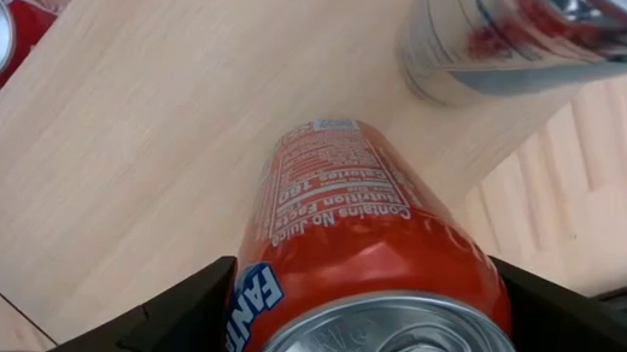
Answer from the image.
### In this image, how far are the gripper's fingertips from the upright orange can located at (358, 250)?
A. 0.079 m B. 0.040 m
B

